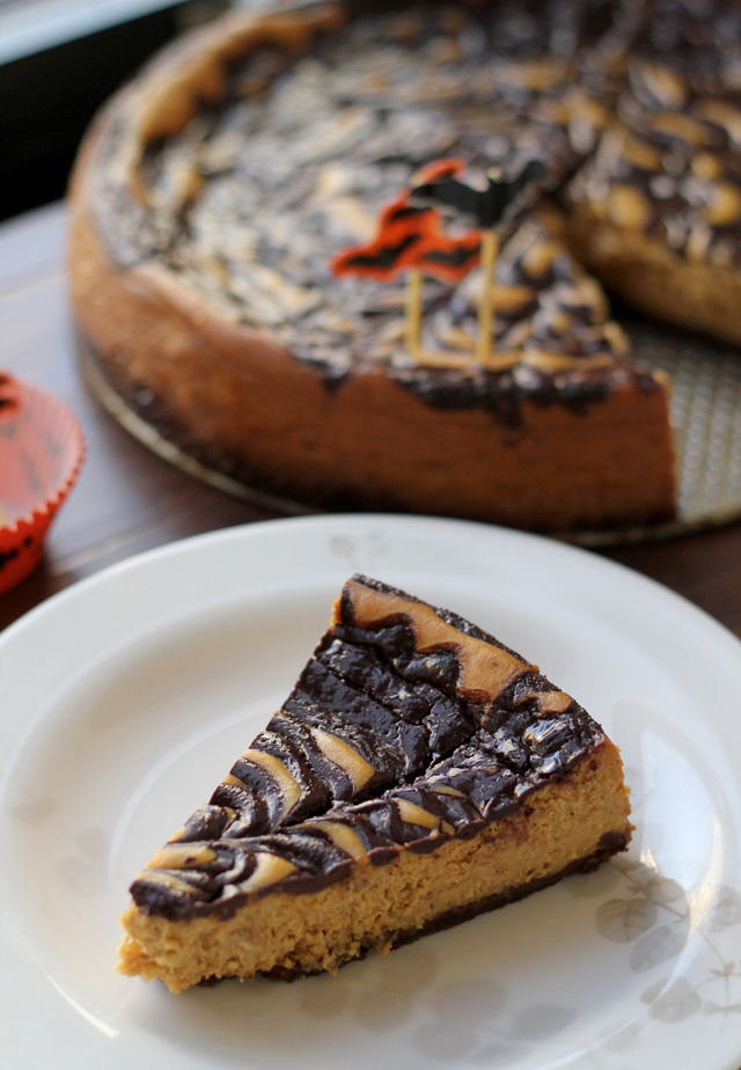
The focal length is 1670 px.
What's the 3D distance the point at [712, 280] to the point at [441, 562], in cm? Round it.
18 centimetres.
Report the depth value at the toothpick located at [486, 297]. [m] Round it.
0.52 metres.
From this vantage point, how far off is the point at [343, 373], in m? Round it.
0.51 metres.
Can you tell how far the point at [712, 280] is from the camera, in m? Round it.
0.61 metres.
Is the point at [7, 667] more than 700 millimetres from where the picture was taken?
No.
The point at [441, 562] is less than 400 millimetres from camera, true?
No.
